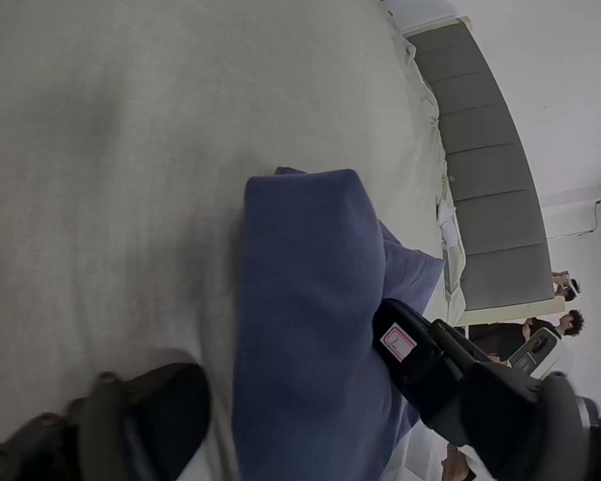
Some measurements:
Which of the surface at (501, 428) and the surface at (414, 153) is at the front, depth-wise?
The surface at (501, 428).
What depth does the camera see the surface at (199, 253) at, in centimeters?
About 10.6 centimetres.
Need the camera-distance difference: the surface at (230, 235) minus the surface at (123, 197). [centimeters]
About 3.8 centimetres.
Distance between the surface at (159, 79) and the surface at (414, 153) please
[centimeters]
About 46.1 centimetres.
